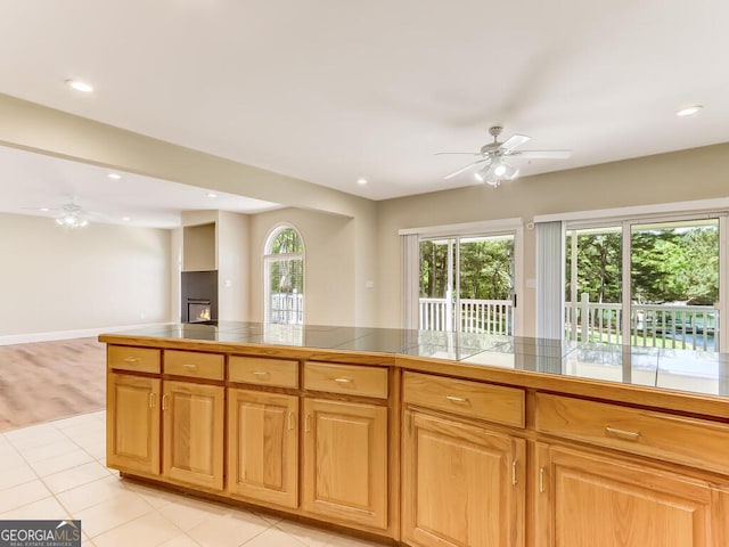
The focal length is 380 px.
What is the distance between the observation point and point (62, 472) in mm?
2572

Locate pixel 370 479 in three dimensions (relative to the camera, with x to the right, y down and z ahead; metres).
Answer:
(0.03, 0.95, 1.77)

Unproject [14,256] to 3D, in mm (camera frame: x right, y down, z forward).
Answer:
(-6816, -321, 7461)

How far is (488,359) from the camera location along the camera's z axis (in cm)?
162

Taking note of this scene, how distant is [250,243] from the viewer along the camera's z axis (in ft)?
24.7

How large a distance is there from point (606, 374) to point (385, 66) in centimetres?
200

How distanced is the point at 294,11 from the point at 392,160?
2294 millimetres

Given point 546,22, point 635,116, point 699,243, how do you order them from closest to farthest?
point 546,22, point 635,116, point 699,243

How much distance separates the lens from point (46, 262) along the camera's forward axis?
7.84 metres

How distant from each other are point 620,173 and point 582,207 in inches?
19.0

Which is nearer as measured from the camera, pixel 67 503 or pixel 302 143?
pixel 67 503

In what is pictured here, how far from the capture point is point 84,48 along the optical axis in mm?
2113

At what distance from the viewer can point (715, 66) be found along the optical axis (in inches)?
90.2

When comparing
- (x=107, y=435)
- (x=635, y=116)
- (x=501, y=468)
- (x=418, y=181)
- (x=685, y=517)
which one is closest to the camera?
(x=685, y=517)

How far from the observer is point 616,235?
13.8 ft

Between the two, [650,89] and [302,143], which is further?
[302,143]

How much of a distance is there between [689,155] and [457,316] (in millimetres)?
3073

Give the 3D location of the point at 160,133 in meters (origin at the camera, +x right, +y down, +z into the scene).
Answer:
(-1.78, -1.22, 3.35)

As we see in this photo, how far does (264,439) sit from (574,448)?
142 cm

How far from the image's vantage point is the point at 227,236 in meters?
7.13

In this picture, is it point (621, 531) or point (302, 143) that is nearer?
point (621, 531)

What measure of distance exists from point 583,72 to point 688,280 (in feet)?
9.03

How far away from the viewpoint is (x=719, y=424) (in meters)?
1.11
